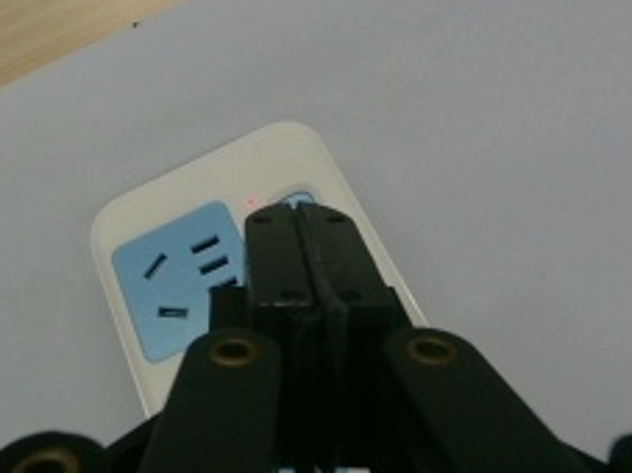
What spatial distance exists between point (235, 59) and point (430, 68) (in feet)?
0.23

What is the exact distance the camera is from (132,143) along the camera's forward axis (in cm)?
20.9

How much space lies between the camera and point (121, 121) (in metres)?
0.21

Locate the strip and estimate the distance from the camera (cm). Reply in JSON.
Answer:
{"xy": [171, 282], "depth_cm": 15.6}

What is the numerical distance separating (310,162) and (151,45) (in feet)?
0.33

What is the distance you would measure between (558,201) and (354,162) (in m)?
0.06

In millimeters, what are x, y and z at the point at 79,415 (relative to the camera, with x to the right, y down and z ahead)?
(-70, 53, 175)

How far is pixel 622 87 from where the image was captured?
0.20 meters

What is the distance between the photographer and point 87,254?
0.19 metres

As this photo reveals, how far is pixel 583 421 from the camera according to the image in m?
0.16

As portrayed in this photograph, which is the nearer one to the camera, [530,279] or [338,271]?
[338,271]

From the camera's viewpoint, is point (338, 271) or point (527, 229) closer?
point (338, 271)

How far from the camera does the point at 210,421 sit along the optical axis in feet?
0.20

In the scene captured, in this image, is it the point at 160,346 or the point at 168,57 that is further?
the point at 168,57

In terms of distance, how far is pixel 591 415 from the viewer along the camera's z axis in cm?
16.4

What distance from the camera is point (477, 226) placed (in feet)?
0.61

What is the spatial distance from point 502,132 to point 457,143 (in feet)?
0.05

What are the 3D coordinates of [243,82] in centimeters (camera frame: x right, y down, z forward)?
(-2.6, -5.6, 21.4)
